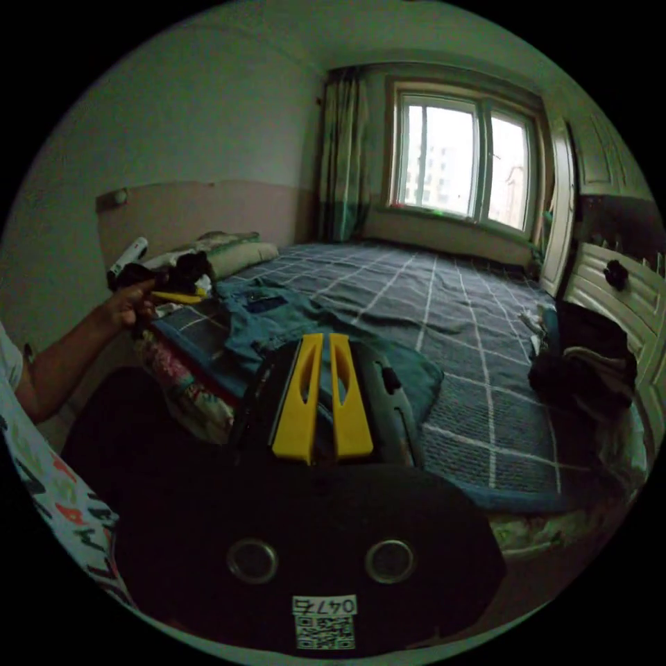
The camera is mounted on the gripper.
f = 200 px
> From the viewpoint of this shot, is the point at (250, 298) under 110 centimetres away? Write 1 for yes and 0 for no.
1
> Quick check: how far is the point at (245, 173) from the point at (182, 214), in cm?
57.6 centimetres.
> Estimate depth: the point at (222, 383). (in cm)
32.0 centimetres.
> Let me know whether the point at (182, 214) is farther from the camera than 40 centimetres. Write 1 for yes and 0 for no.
1
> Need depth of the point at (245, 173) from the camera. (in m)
1.043 metres.
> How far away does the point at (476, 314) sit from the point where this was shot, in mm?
669 millimetres.
